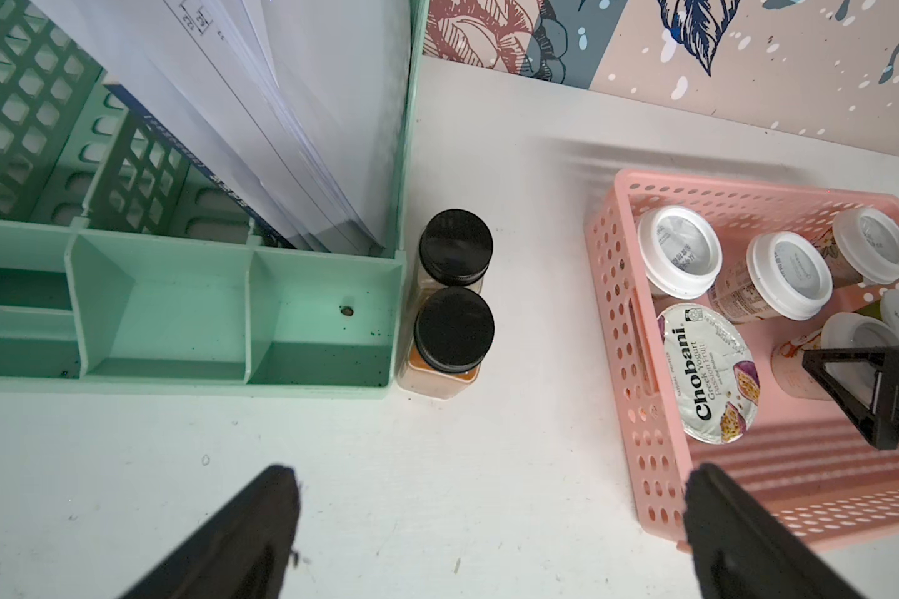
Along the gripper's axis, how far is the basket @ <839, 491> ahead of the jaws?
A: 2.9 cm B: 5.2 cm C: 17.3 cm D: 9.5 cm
C
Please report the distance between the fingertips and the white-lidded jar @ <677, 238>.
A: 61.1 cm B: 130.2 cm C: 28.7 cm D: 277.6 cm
C
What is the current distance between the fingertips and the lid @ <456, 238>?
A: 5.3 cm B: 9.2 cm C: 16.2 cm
C
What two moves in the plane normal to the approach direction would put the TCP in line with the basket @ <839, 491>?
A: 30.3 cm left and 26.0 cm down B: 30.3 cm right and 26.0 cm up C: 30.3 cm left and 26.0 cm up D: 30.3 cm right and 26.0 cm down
D
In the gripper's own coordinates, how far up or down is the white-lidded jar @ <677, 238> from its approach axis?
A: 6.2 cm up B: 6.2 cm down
B
